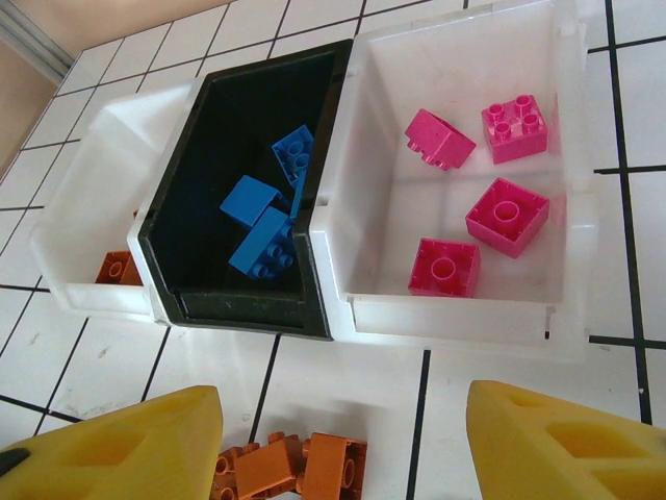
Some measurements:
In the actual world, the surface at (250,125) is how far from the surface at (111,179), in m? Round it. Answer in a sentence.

The direct distance between the surface at (250,125) and the surface at (111,179) works out to 0.14 metres.

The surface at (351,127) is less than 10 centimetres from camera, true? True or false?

False

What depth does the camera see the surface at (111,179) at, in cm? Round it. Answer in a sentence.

The surface at (111,179) appears at a camera distance of 36 centimetres.

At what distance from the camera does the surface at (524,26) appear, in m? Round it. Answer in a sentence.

The z-distance from the camera to the surface at (524,26) is 0.22 metres.

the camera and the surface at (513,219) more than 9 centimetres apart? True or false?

True

